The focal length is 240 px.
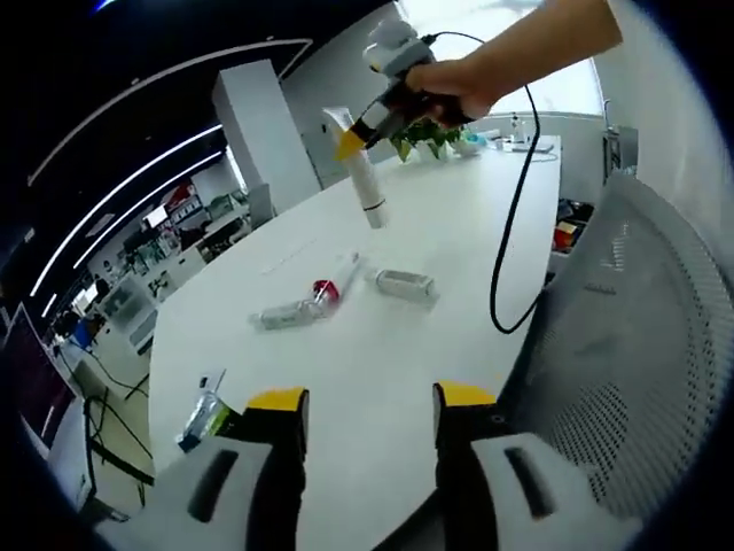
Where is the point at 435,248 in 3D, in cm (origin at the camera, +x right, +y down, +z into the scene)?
(11.7, -5.0, 42.9)

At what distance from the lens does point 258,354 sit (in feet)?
1.123

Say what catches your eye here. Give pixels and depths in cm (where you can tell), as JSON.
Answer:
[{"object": "clear red-capped tube", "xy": [304, 308]}, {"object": "small clear bottle", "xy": [401, 282]}, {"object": "white table", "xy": [459, 258], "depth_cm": 38.0}]

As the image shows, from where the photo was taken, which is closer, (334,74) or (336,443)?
(336,443)

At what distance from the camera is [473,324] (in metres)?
0.268

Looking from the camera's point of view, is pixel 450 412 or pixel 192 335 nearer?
pixel 450 412

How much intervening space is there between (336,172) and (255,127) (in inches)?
60.57

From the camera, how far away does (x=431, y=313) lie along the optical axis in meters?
0.305

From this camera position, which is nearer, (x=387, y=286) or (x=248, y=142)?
(x=387, y=286)

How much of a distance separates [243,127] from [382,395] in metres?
3.147

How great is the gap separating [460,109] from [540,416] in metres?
0.324

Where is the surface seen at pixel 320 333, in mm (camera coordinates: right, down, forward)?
(-74, 84, 341)

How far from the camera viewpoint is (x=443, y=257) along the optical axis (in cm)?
39.8

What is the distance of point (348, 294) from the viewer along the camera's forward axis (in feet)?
1.312

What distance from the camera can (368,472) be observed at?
16.5 cm

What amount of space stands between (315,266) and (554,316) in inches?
18.00

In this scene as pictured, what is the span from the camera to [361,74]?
7.345 feet

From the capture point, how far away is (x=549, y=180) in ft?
1.744
